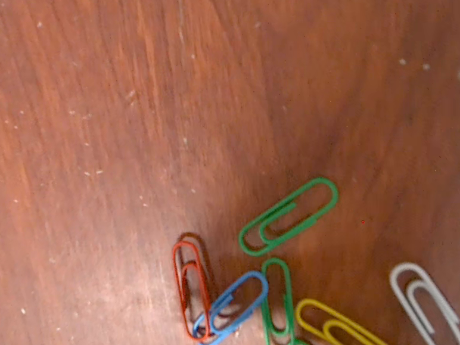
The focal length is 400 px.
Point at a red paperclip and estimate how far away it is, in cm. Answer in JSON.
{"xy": [181, 265], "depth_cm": 11.2}
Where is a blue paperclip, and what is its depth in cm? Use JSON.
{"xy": [221, 302], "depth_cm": 11.0}
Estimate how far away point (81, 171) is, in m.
0.113
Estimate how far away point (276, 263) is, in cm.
10.4
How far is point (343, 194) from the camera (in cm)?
9.6
